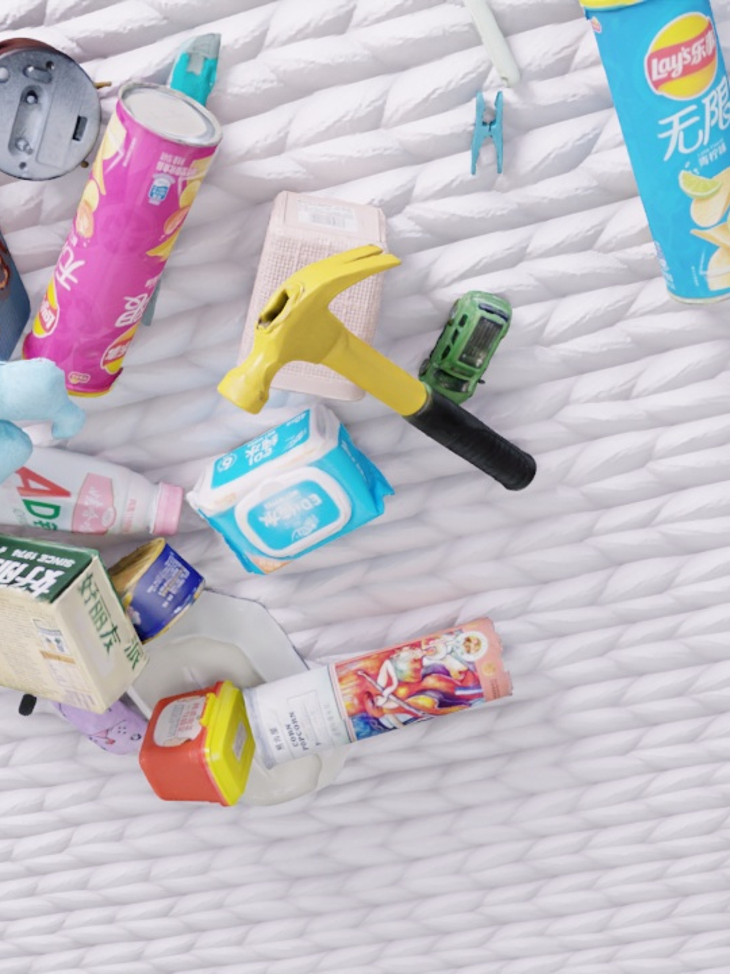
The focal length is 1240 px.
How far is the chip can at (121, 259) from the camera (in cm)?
82.6
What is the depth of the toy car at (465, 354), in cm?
88.8
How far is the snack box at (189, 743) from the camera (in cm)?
104.3
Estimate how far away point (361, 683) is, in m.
0.997
